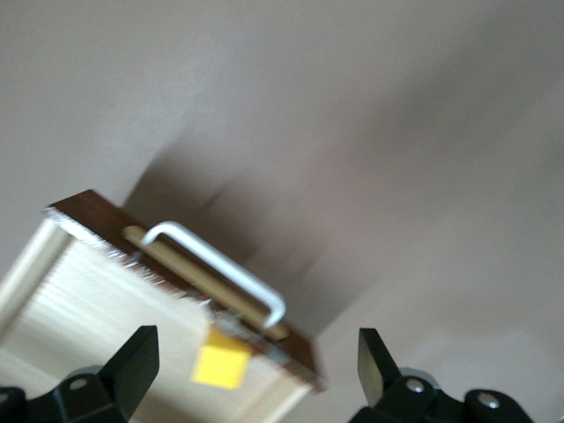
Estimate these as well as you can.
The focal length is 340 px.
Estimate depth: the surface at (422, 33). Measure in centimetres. 40 centimetres
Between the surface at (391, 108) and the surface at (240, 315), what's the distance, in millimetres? 308 millimetres
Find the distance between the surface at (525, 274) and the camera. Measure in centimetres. 51 centimetres
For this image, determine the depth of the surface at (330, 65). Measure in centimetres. 41 centimetres
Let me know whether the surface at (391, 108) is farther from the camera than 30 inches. nope
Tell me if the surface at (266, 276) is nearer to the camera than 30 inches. yep
